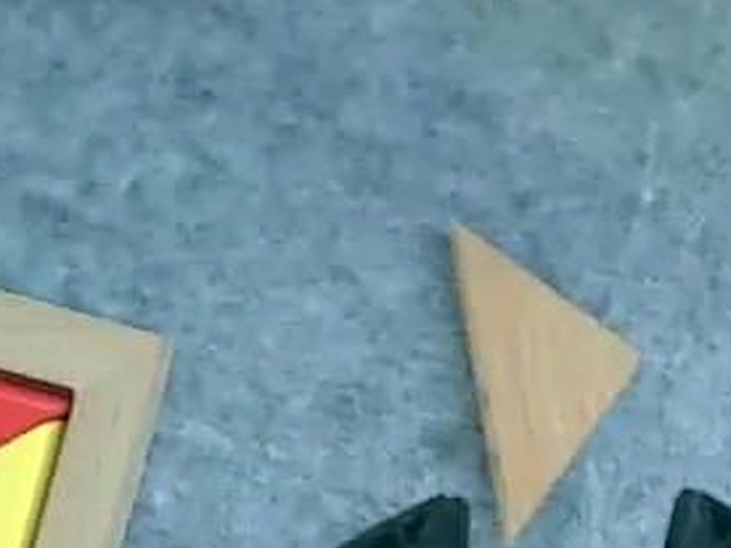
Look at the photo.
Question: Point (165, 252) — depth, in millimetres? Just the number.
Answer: 182

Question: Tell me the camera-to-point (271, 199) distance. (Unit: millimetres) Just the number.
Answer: 181

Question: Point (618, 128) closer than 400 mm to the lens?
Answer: yep

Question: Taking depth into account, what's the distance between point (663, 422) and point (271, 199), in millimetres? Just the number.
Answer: 67

